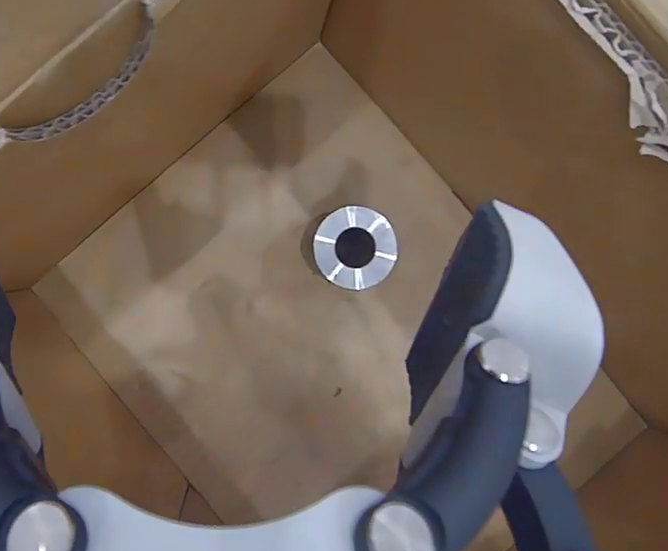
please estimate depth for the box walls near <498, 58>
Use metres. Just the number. 0.168
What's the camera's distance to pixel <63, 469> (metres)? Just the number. 0.187
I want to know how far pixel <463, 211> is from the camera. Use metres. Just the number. 0.285
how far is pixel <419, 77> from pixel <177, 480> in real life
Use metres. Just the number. 0.237
